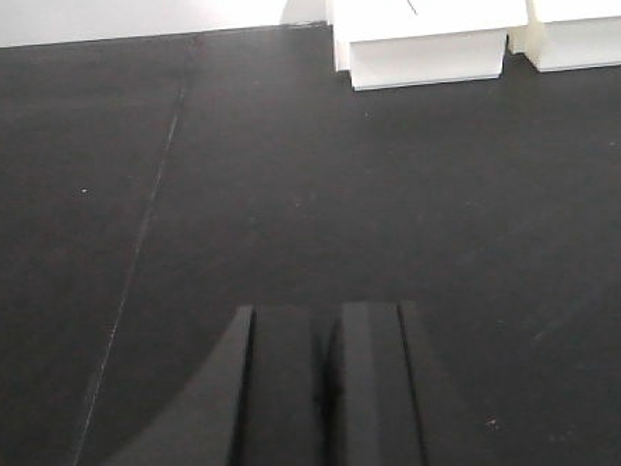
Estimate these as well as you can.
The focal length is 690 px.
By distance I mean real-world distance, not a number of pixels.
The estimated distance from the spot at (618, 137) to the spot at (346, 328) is 17.4in.
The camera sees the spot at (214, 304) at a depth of 14.9in.
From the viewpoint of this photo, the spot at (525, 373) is 12.7in away.
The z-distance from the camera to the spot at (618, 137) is 19.1in.
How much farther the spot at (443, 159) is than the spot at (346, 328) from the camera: 14.7in.
